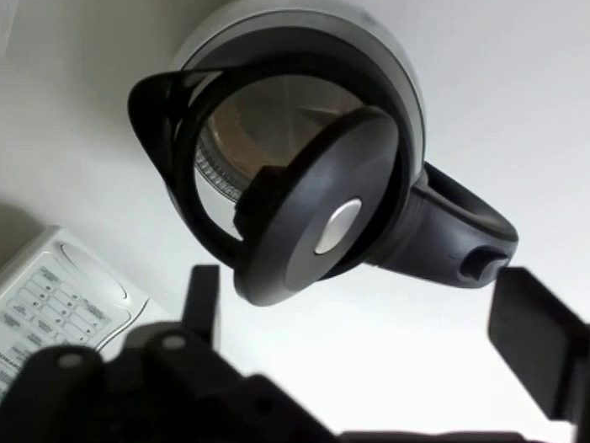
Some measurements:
* **the spot at pixel (162,341) z distance from camera:** 0.117 m
* **the lid located at (332,196) z distance from camera:** 0.239 m
* **the spot at pixel (417,276) z distance from camera:** 0.307 m
* **the spot at pixel (412,284) z distance from camera:** 0.529 m
* **the spot at pixel (536,336) z distance from camera:** 0.142 m
